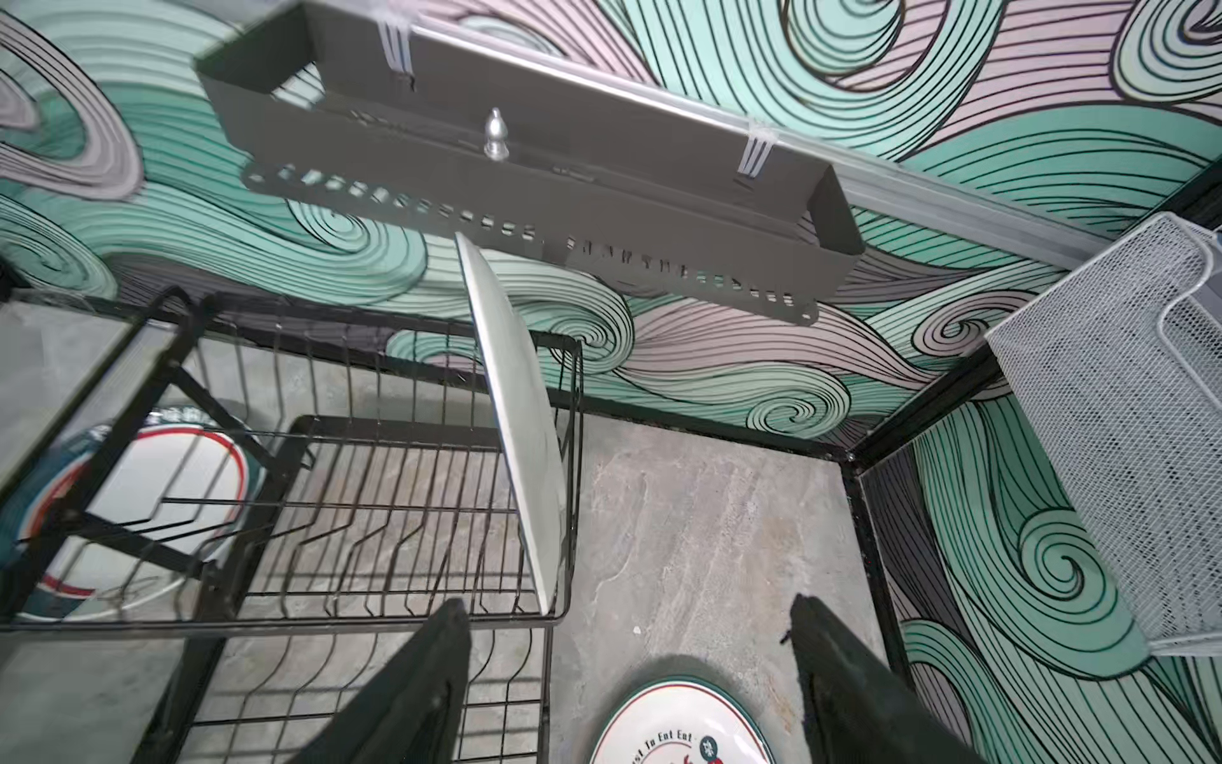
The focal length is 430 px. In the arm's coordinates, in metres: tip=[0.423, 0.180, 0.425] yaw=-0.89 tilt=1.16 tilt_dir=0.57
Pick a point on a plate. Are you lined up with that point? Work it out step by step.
Plate: at (681, 722)
Spot straight below the gripper: (523, 720)
Gap right in the picture ≈ 0.160 m
Gap up in the picture ≈ 0.000 m
Picture right, in the arm's axes = (cos(yaw), sin(yaw)) = (cos(-0.89), sin(-0.89)) = (0.629, -0.777)
Picture up, in the arm's axes = (-sin(yaw), cos(yaw)) = (0.777, 0.629)
Move = gap right · picture right + gap up · picture up = 0.160 · (0.629, -0.777) + 0.000 · (0.777, 0.629) = (0.101, -0.124) m
New position = tip + move = (0.423, 0.180) + (0.101, -0.124) = (0.524, 0.056) m
Length of the move = √(0.101² + (-0.124)²) = 0.160 m
Lined up (within 0.02 m)? 0.160 ≥ 0.02, so no
